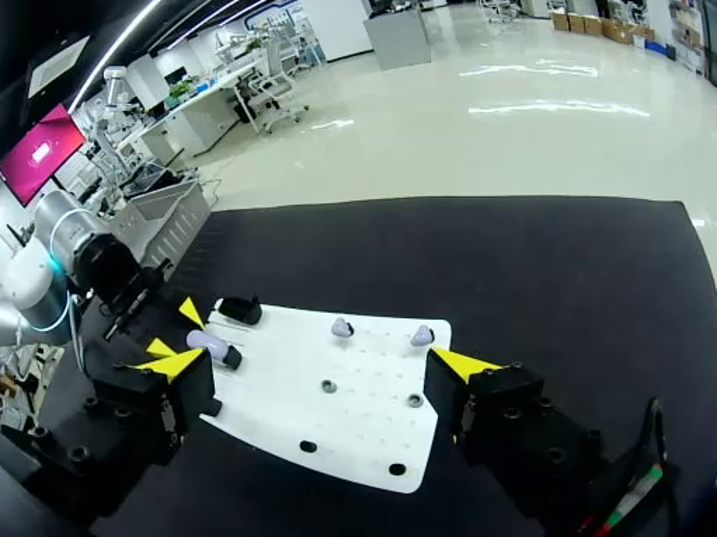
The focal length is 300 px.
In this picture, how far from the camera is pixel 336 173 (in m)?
1.990

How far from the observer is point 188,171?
296.4 centimetres

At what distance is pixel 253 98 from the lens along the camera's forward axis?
279.3 cm

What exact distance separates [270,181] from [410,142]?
1136mm

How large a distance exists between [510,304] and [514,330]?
2.7 cm

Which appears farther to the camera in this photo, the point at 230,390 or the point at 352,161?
the point at 352,161

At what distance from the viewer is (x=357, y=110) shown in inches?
101.98

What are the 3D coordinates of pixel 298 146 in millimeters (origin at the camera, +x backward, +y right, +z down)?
(-2492, -533, -1106)

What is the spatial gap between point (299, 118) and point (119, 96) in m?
1.985

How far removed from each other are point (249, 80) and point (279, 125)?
0.775m

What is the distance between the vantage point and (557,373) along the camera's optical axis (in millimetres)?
206

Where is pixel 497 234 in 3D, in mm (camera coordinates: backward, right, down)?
(-315, 161, -36)

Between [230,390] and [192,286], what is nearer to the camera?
[230,390]

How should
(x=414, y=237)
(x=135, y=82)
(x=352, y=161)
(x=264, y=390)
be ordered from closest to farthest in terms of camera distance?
(x=264, y=390), (x=414, y=237), (x=352, y=161), (x=135, y=82)

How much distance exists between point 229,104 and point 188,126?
2.522ft

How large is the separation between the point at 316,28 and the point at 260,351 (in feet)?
17.580

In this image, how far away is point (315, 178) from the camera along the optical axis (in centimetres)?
203.2

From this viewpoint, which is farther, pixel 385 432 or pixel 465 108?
pixel 465 108

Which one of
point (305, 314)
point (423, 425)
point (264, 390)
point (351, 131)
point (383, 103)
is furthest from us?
point (383, 103)

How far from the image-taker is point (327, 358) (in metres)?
0.280

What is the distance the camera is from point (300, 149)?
2.421m

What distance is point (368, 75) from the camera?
327.6 cm

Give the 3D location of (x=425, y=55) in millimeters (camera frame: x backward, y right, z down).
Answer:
(-2917, 910, -2603)
